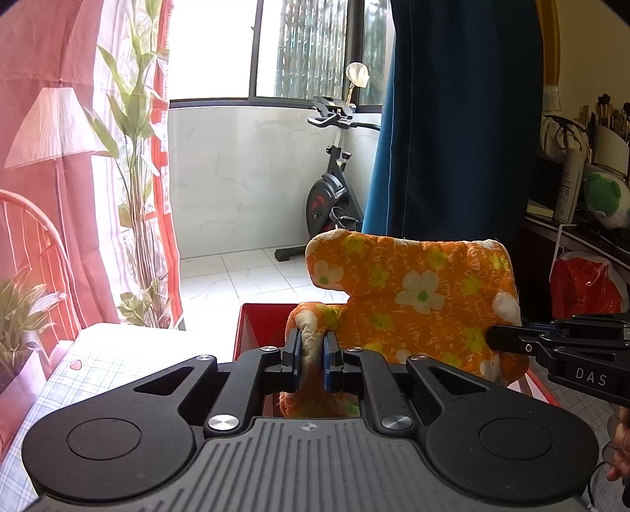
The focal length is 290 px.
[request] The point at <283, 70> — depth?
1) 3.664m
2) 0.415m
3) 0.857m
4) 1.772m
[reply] 4
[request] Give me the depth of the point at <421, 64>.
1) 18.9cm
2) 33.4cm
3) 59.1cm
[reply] 2
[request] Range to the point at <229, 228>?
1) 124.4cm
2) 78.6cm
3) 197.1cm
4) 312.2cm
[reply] 3
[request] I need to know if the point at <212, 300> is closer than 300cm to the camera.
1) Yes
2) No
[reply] 1
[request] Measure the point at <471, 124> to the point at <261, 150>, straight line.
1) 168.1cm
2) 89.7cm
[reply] 1
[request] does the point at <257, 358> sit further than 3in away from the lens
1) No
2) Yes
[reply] 2
